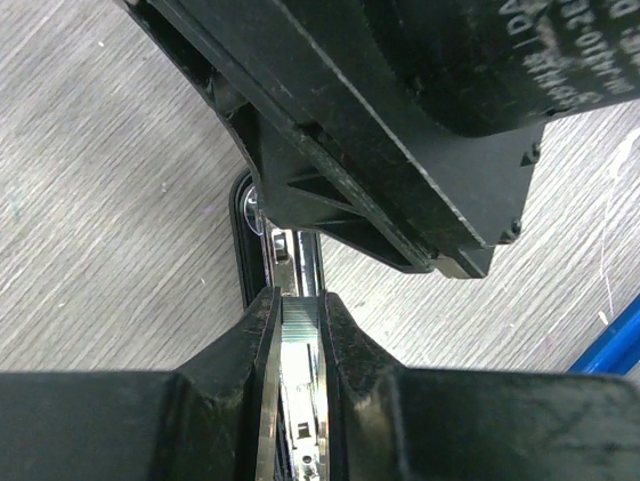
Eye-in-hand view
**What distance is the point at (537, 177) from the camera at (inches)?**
9.5 inches or so.

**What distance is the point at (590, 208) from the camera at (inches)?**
9.7 inches or so.

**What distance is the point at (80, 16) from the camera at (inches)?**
7.9 inches or so.

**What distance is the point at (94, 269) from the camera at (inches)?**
8.1 inches or so.

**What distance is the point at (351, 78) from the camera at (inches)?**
2.4 inches or so.

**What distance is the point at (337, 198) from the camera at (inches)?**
4.5 inches or so.

